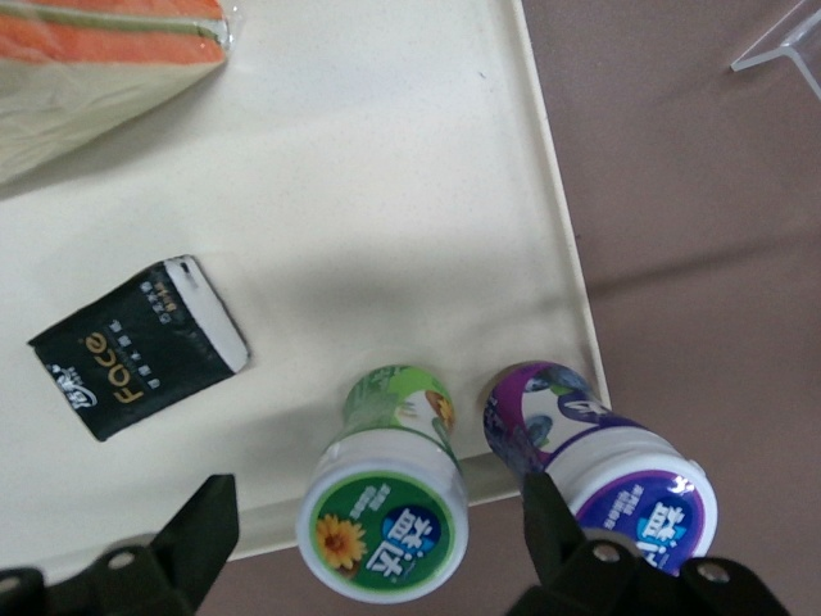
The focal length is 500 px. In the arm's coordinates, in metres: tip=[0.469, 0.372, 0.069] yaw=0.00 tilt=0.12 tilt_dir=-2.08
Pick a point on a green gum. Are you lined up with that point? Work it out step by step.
Green gum: pixel (386, 515)
Where the gripper would land: (385, 478)
Offset right in the picture ≈ 0.001 m
Offset up in the picture ≈ -0.008 m
Picture right, in the arm's axes = (cos(yaw), sin(yaw)) = (cos(0.00), sin(0.00)) = (1.000, 0.000)
Picture up, in the arm's axes = (-sin(yaw), cos(yaw)) = (0.000, 1.000)
Move = offset right × picture right + offset up × picture up = 0.001 × (1.000, 0.000) + (-0.008) × (0.000, 1.000) = (0.001, -0.008) m
Target = tip + move = (0.469, 0.372) + (0.001, -0.008) = (0.470, 0.364) m
Length of the move = √(0.001² + (-0.008)²) = 0.008 m
Lined up (within 0.02 m)? 0.008 < 0.02, so yes
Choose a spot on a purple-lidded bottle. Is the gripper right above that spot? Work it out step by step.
Purple-lidded bottle: pixel (603, 476)
Where the gripper would land: (385, 478)
Offset right in the picture ≈ 0.062 m
Offset up in the picture ≈ 0.012 m
Picture right, in the arm's axes = (cos(yaw), sin(yaw)) = (cos(0.00), sin(0.00)) = (1.000, 0.000)
Picture up, in the arm's axes = (-sin(yaw), cos(yaw)) = (0.000, 1.000)
Move = offset right × picture right + offset up × picture up = 0.062 × (1.000, 0.000) + 0.012 × (0.000, 1.000) = (0.062, 0.012) m
Target = tip + move = (0.469, 0.372) + (0.062, 0.012) = (0.531, 0.384) m
Length of the move = √(0.062² + 0.012²) = 0.063 m
Lined up (within 0.02 m)? 0.063 ≥ 0.02, so no
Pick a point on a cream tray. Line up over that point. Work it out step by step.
Cream tray: pixel (386, 193)
Where the gripper would land: (385, 478)
Offset right in the picture ≈ -0.006 m
Offset up in the picture ≈ 0.087 m
Picture right, in the arm's axes = (cos(yaw), sin(yaw)) = (cos(0.00), sin(0.00)) = (1.000, 0.000)
Picture up, in the arm's axes = (-sin(yaw), cos(yaw)) = (0.000, 1.000)
Move = offset right × picture right + offset up × picture up = -0.006 × (1.000, 0.000) + 0.087 × (0.000, 1.000) = (-0.006, 0.087) m
Target = tip + move = (0.469, 0.372) + (-0.006, 0.087) = (0.463, 0.459) m
Length of the move = √((-0.006)² + 0.087²) = 0.087 m
Lined up before the move (within 0.02 m)? 0.087 ≥ 0.02, so no
